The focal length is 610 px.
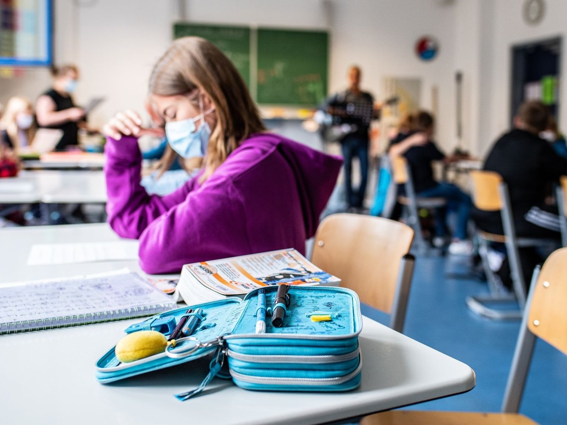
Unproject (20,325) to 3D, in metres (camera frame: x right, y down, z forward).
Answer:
(-0.38, 0.16, 0.89)

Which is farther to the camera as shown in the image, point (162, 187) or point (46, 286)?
point (162, 187)

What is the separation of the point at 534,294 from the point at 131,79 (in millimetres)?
6795

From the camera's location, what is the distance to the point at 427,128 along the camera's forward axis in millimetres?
5097

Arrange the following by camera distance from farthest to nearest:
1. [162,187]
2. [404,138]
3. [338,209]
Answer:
[338,209] > [404,138] > [162,187]

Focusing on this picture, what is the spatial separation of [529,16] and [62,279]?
6.84 metres

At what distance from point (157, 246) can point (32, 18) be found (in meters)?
4.94

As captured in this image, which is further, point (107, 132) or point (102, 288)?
point (107, 132)

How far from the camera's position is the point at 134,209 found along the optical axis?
1.57m

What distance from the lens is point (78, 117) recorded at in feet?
16.0

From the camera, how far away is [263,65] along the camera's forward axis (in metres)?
7.57

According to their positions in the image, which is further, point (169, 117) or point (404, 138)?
point (404, 138)

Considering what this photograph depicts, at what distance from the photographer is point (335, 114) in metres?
6.34

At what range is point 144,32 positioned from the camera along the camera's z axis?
7392 millimetres

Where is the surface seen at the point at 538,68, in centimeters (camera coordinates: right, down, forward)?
(293, -165, 693)

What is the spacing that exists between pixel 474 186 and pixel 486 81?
4.59m

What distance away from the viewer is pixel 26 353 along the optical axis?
0.81 meters

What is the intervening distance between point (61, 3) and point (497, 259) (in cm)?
594

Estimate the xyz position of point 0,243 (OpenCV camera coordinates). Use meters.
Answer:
(-0.72, 0.08, 1.60)

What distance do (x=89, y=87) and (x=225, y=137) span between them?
6378mm

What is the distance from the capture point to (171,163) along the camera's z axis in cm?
180

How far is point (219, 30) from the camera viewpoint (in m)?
7.45

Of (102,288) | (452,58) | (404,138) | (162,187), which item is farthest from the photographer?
(452,58)
